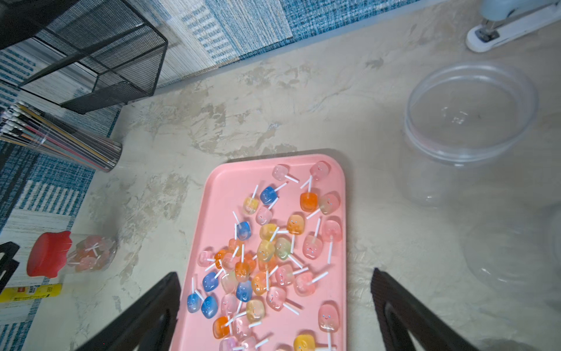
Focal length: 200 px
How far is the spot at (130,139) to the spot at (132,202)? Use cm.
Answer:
19.9 cm
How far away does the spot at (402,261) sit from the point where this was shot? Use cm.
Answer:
18.9 cm
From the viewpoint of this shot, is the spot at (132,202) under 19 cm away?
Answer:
no
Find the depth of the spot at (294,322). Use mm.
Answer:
212 mm
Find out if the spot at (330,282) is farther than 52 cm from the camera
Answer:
no
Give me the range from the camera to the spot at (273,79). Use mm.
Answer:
357 mm
